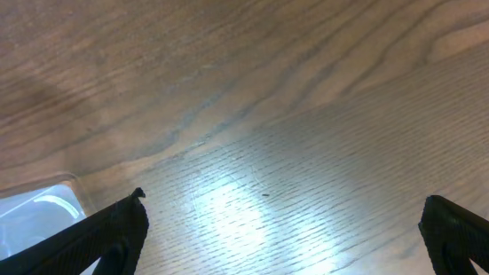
the container @ (35, 208) approach depth from the jaw tips: 4.8 inches
sideways move to the container @ (35, 208): 8.6 inches to the left
